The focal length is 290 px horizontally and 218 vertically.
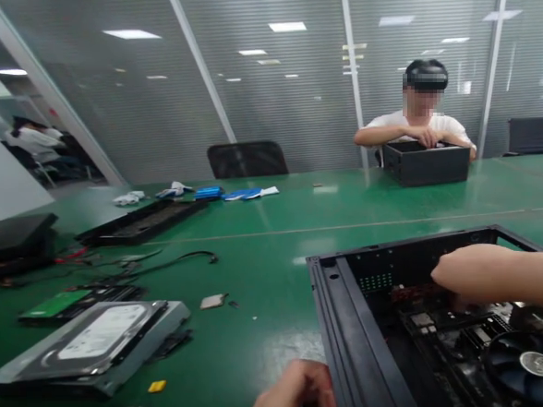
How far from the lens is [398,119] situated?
4.635ft

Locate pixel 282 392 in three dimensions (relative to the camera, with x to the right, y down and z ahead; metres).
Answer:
(0.004, 0.191, 0.206)

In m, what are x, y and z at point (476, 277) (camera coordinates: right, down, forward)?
(0.184, 0.088, 0.216)

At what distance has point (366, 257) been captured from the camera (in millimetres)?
365

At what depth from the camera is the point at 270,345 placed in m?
0.420

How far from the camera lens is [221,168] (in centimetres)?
252.4

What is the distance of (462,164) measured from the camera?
0.982m

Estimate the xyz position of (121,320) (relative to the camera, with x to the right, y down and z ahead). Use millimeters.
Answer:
(-205, 227, 486)

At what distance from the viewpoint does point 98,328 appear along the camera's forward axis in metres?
0.484

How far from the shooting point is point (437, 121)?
1.350m

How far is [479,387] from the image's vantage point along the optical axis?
22.0 cm

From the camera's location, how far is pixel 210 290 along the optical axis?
613mm
